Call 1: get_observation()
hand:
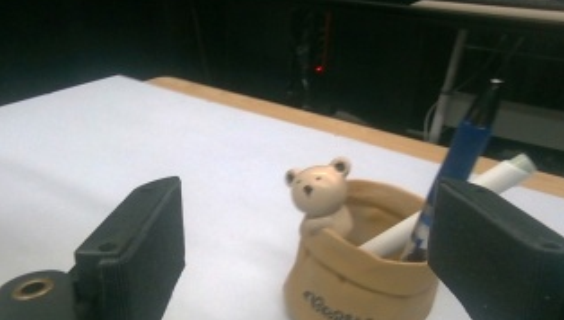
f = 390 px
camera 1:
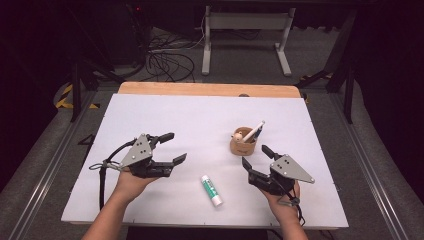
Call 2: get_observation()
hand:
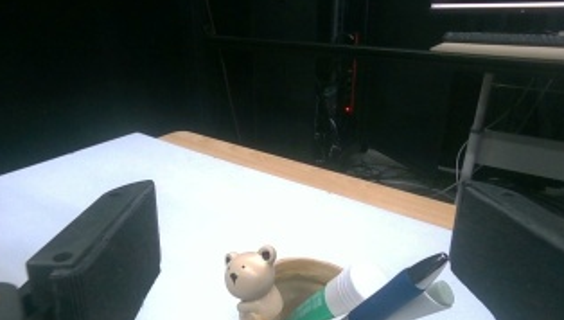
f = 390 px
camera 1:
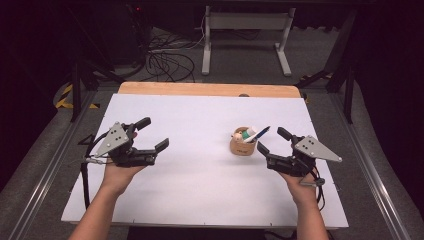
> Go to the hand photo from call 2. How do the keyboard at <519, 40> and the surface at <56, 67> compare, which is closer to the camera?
The surface at <56, 67>
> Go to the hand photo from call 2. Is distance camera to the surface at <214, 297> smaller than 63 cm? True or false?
True
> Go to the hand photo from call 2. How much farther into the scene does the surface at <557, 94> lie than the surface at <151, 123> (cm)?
32.5 cm
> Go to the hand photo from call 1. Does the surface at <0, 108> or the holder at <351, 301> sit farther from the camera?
The surface at <0, 108>
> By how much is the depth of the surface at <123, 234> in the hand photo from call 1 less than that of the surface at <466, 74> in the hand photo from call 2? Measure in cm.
163.2 cm
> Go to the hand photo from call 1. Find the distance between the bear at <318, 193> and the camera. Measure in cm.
18.5 cm
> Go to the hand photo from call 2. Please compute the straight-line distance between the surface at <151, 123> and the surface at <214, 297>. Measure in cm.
122.6 cm
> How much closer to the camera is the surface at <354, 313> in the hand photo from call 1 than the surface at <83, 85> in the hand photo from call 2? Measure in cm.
101.1 cm
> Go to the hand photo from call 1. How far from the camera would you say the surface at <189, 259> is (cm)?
27.5 cm
